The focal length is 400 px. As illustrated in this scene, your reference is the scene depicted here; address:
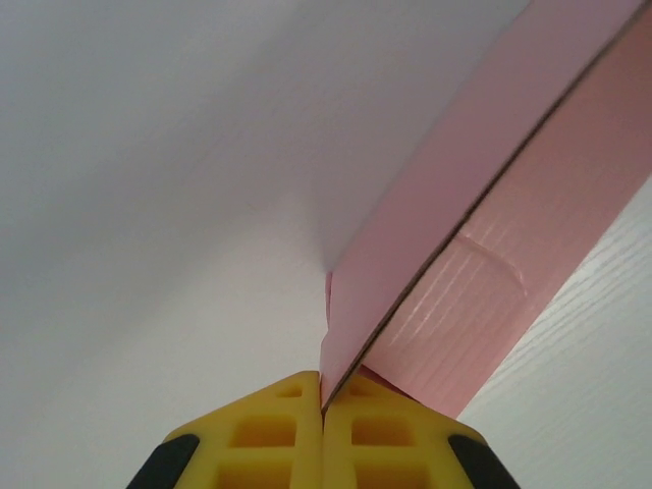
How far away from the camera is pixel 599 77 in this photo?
18.2cm

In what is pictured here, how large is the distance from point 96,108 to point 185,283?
10.1 cm

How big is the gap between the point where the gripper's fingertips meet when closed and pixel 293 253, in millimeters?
120

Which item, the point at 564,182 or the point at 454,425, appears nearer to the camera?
the point at 454,425

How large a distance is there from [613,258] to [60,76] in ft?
0.96

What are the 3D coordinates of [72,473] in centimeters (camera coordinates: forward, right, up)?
(22.3, -14.1, -12.9)

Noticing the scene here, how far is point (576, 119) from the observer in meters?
0.19

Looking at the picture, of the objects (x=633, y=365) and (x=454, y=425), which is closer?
(x=454, y=425)

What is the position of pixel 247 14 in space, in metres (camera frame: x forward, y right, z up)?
(0.196, -0.037, 0.113)

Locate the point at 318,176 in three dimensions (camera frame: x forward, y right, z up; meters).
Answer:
(0.203, -0.002, 0.034)

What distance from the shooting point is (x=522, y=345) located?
0.20m

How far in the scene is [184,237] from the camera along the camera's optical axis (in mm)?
209

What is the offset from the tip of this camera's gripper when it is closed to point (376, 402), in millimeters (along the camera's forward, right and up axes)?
(-18, 8, 5)

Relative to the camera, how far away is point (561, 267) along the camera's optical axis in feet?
0.65

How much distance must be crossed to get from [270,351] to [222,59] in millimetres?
151

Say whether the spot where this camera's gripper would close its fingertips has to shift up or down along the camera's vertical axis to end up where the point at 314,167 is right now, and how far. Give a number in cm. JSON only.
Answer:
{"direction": "up", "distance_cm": 7.4}

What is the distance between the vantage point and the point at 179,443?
6.1 centimetres

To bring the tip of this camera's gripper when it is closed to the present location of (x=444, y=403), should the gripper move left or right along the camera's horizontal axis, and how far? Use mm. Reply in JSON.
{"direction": "right", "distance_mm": 61}

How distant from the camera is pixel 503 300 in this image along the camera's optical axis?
0.20 metres

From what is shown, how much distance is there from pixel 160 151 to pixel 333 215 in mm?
95

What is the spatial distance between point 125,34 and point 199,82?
4.4 cm

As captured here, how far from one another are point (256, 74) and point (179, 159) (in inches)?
2.27

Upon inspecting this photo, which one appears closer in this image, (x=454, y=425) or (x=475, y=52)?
(x=454, y=425)

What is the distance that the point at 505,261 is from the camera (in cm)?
19.6

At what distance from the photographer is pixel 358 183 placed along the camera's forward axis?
20.3 cm
